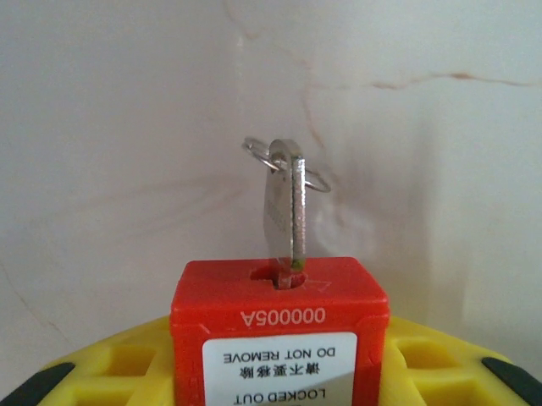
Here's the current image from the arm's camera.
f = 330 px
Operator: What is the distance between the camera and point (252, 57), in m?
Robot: Roughly 0.087 m
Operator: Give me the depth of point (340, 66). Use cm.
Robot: Roughly 7.9 cm
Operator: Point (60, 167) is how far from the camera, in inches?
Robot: Roughly 4.9 in
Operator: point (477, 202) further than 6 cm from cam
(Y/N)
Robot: Y
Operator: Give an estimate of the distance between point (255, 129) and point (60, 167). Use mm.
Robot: Roughly 83 mm
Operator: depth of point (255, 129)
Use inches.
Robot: Roughly 3.6 in
